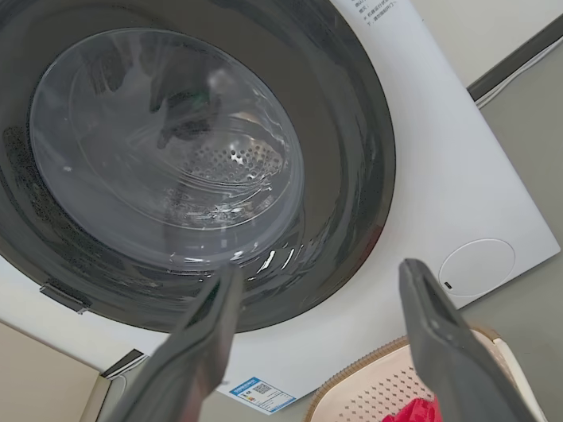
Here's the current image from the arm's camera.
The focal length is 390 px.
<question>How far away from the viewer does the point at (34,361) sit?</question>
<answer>47.3 inches.</answer>
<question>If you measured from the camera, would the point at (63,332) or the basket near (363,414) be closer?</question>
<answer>The basket near (363,414), I think.</answer>
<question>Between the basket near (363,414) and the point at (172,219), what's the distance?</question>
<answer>~14.7 inches</answer>
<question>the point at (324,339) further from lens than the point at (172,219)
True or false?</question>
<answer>True</answer>
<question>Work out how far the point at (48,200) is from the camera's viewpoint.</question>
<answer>About 18.6 inches from the camera.</answer>
